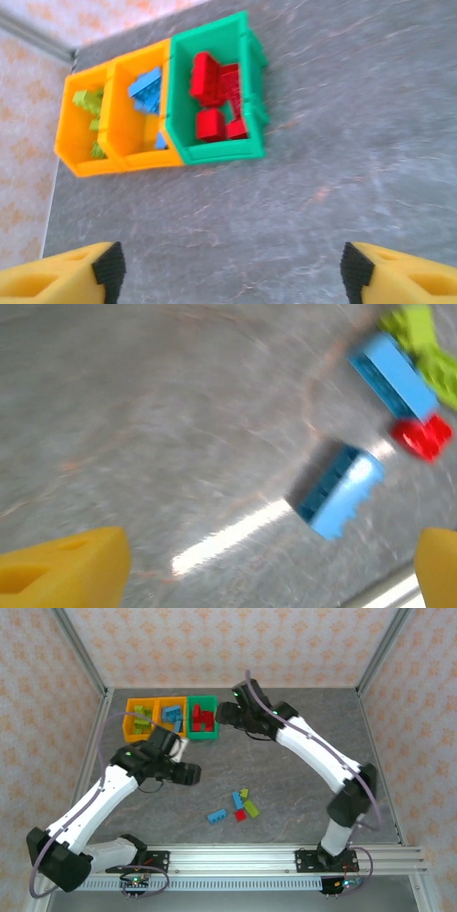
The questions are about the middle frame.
Does the red brick at pixel (422,437) sit on the left-hand side of the gripper in this picture?
No.

find the forward offset of the red brick at pixel (422,437) from the fingertips along the gripper's pointing direction
Answer in inches. No need to be exact. Just the number.
6

